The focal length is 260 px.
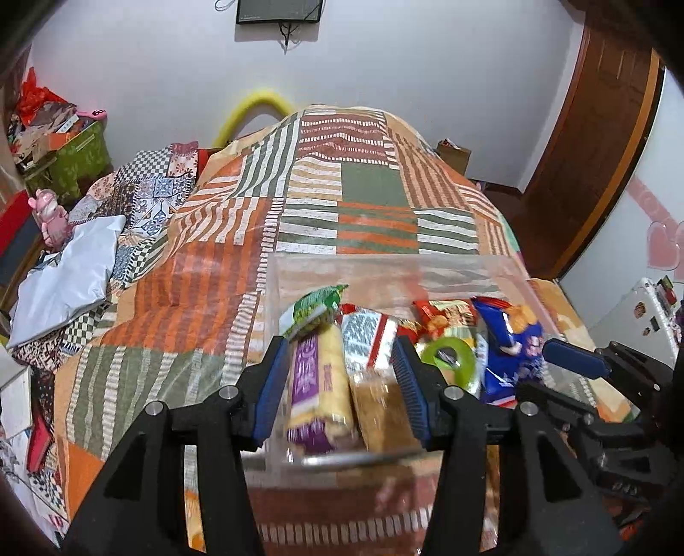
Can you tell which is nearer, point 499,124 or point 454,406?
point 454,406

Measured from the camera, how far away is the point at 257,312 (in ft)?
0.847

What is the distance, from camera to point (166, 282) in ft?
0.887

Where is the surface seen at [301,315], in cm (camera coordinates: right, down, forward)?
(-3.0, 2.9, 18.8)

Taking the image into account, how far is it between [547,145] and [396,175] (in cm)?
207.8

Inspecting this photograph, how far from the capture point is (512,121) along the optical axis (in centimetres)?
139.7

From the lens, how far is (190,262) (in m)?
0.285

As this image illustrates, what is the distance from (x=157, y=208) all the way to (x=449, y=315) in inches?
32.74

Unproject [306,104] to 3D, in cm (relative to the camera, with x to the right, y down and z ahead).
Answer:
(-19.7, -92.4, 119.3)

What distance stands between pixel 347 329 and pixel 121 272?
541mm

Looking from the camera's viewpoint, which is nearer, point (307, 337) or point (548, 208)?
point (307, 337)

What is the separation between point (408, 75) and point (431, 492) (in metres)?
1.656

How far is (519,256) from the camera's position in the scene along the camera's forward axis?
46.1 cm

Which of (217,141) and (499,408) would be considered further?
(217,141)

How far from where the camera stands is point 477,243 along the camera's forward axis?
1.308ft

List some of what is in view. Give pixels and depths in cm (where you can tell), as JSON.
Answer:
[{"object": "wooden door", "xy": [590, 150]}, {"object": "green pea bag", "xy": [314, 306], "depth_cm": 18.5}, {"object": "purple-wrapped roll", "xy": [316, 385], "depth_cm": 14.7}, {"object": "clear plastic bin", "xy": [385, 274]}, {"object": "white cloth", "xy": [73, 274]}, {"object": "green jelly cup", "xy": [449, 359], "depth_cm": 16.5}]

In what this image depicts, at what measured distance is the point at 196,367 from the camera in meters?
0.196

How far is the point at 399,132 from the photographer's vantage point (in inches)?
22.43
